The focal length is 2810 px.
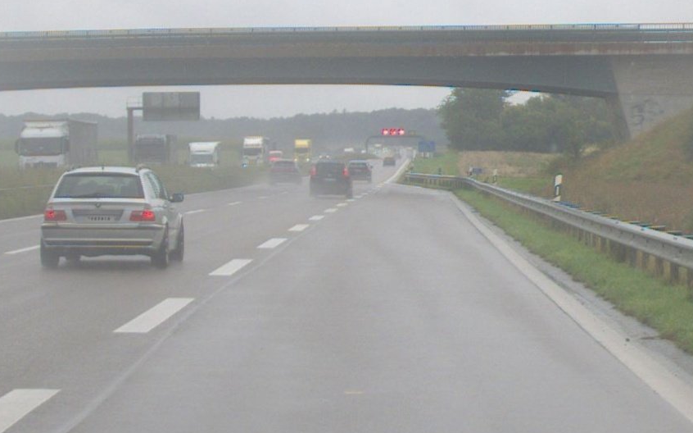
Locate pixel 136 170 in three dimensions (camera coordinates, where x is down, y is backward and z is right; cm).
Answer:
(-60, -3724, -279)

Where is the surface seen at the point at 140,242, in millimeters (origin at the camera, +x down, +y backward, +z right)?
(337, -36948, -2706)

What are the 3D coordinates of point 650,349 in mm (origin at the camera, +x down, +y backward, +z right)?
(1089, -23122, 2513)

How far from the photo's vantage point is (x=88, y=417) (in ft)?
55.1

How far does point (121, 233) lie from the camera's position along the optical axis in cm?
3691

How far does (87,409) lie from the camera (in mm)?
16922

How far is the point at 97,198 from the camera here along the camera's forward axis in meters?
37.0

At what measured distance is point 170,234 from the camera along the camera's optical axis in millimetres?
37086

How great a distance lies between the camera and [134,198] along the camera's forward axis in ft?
122

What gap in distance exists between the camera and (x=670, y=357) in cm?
2223

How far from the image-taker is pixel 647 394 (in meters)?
23.3

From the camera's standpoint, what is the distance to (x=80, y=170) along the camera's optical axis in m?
37.2
